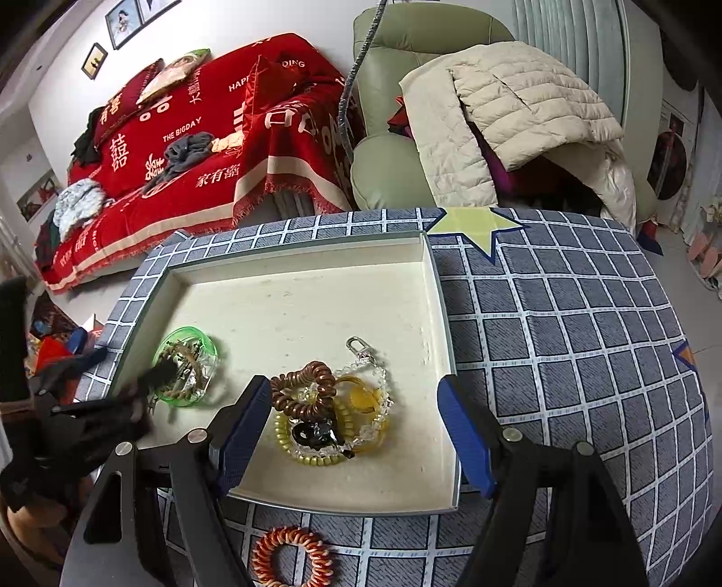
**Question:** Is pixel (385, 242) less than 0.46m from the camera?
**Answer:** yes

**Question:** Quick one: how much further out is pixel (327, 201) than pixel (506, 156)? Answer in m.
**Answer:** 0.399m

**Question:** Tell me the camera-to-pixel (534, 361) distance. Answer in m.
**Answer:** 0.172m

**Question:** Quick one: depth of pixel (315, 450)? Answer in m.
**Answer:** 0.140m

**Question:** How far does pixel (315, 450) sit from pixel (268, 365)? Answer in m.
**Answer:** 0.089m

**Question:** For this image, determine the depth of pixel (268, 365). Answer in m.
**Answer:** 0.208m

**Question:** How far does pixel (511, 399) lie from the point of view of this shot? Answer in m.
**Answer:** 0.161m

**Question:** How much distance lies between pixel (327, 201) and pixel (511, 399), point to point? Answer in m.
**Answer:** 0.734m

